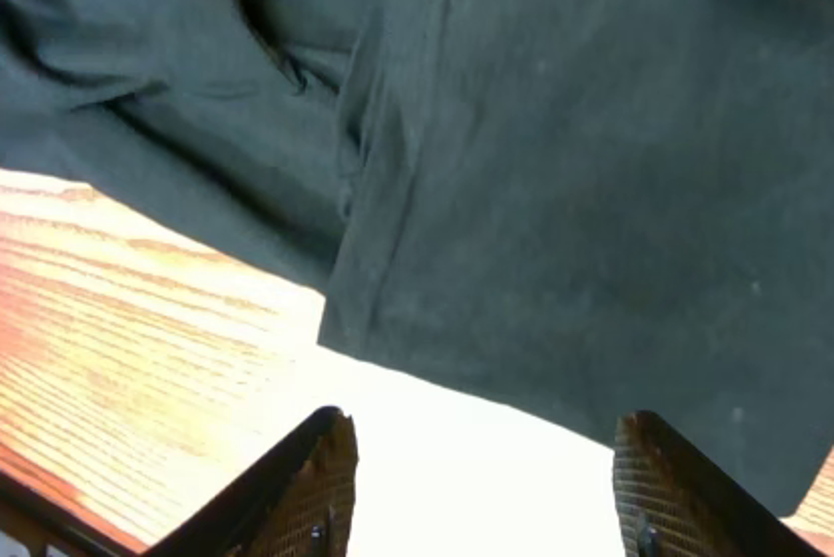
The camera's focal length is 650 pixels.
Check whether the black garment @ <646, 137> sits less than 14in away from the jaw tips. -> Yep
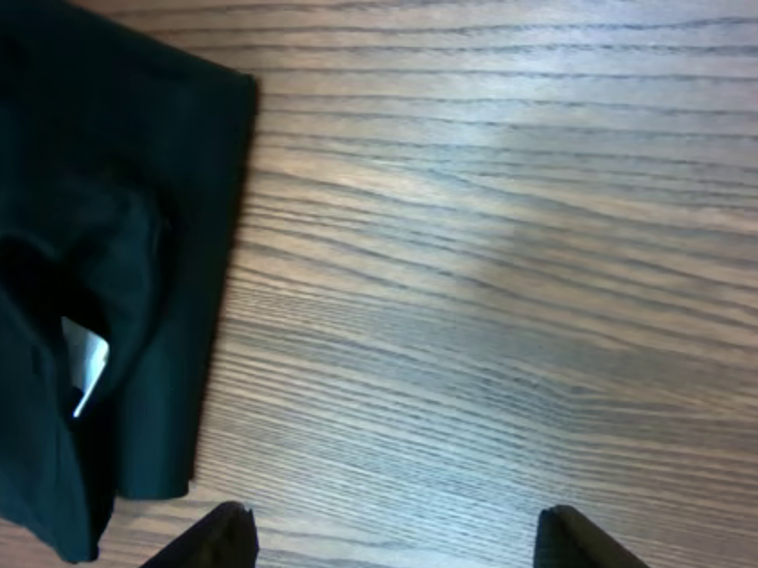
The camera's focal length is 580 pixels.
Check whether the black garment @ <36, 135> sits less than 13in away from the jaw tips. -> Yep
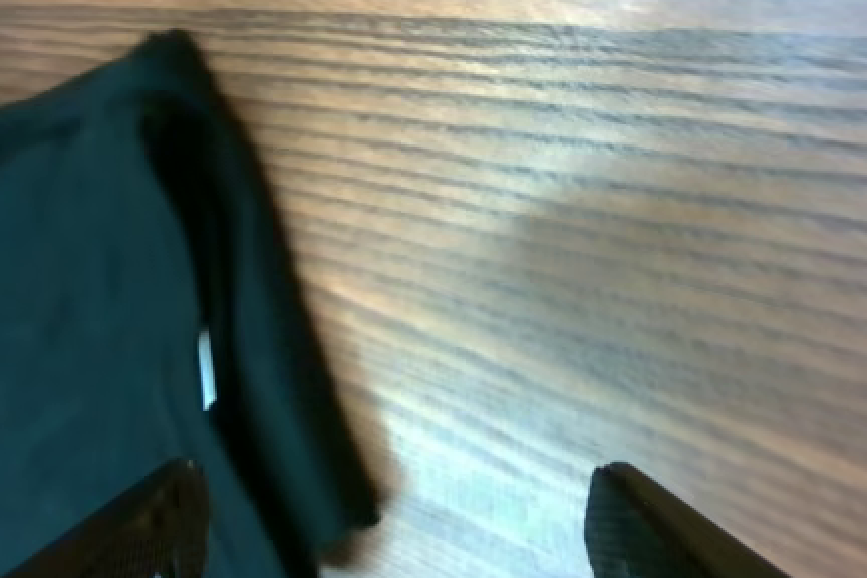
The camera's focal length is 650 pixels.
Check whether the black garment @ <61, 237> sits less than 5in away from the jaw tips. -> Nope
